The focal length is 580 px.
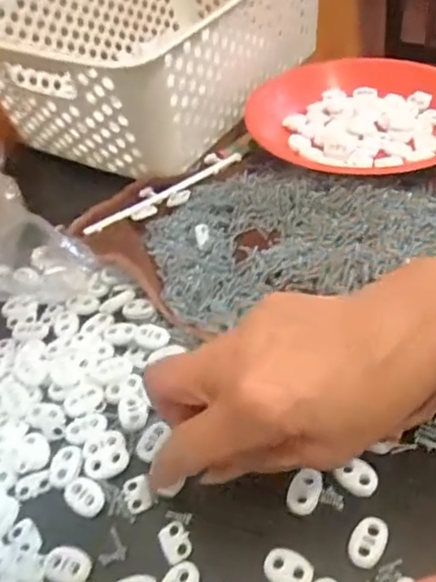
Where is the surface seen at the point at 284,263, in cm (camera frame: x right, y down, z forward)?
(4.6, -1.9, 38.9)

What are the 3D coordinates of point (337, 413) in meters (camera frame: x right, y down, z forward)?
(0.048, 0.049, 0.228)

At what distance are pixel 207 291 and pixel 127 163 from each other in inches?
6.21

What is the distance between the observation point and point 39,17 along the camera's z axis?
1.466 feet

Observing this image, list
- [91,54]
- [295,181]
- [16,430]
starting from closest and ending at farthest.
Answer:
[16,430] → [295,181] → [91,54]

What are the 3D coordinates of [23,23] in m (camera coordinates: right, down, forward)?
(-0.140, -0.196, 0.440)

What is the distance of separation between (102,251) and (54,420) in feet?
0.399

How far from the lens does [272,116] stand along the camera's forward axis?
1.626ft

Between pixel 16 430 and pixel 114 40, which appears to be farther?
pixel 114 40

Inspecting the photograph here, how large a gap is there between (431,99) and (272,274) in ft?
0.807

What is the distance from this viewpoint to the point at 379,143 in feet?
1.506

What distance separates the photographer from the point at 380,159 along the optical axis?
445mm

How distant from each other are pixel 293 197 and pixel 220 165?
79 millimetres

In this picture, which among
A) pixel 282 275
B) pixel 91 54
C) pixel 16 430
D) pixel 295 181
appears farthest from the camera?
pixel 91 54

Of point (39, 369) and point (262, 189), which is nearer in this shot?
point (39, 369)

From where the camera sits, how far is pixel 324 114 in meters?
0.514

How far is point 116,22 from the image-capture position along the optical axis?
0.503m

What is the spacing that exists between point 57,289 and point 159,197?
4.20 inches

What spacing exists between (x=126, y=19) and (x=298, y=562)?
45.0 centimetres

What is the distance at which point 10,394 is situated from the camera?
35.2cm

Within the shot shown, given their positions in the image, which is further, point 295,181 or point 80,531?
point 295,181

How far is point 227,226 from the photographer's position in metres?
0.431

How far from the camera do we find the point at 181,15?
703mm
